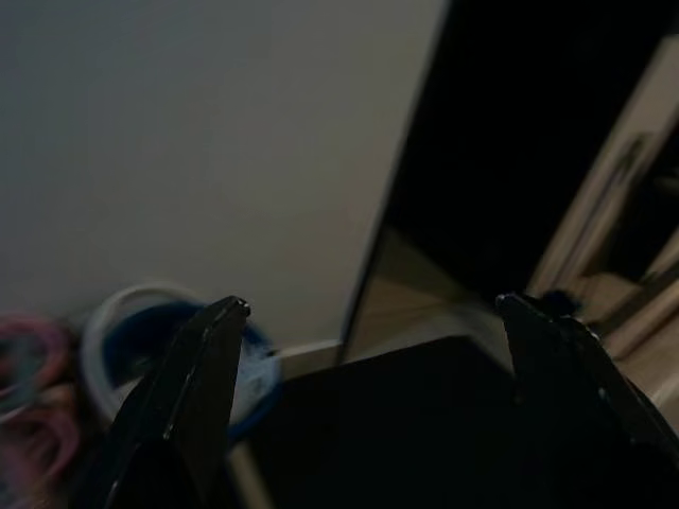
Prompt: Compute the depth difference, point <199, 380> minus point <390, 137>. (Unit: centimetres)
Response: -80.0 cm

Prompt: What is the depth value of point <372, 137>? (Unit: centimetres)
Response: 85.0 cm

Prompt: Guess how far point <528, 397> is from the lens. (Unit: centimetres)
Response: 9.3 cm

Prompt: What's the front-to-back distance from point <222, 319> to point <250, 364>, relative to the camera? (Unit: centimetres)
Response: 76.1 cm

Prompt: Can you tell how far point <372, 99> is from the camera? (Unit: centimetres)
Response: 80.5 cm

